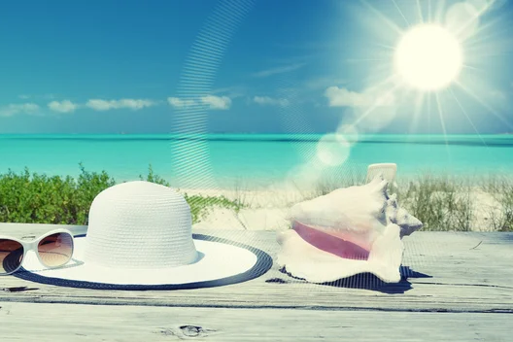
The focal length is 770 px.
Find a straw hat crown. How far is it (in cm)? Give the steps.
Position in the image: (140, 227)
Opposite edges: (88, 223), (190, 231)
Size in pixels = sqrt((190 - 88)^2 + (231 - 223)^2) = 102 px
True size: about 14.5 cm
Distance from the camera = focal length * true size / size in pixels = 770 * 14.5 / 102 = 109.5 cm
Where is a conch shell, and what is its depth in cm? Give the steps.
Position in the image: (347, 235)
Opposite edges: (279, 253), (417, 220)
Size in pixels = sqrt((417 - 279)^2 + (253 - 220)^2) = 142 px
True size: about 20.0 cm
Distance from the camera = focal length * true size / size in pixels = 770 * 20.0 / 142 = 108.5 cm
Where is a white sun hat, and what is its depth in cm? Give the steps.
Position in the image: (148, 247)
Opposite edges: (27, 253), (270, 258)
Size in pixels = sqrt((270 - 27)^2 + (258 - 253)^2) = 243 px
True size: about 34.4 cm
Distance from the camera = focal length * true size / size in pixels = 770 * 34.4 / 243 = 109.0 cm
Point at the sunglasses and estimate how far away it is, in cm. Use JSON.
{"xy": [17, 251], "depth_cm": 109.3}
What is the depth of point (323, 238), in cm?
113.5
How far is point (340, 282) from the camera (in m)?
1.041
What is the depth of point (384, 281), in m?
0.995
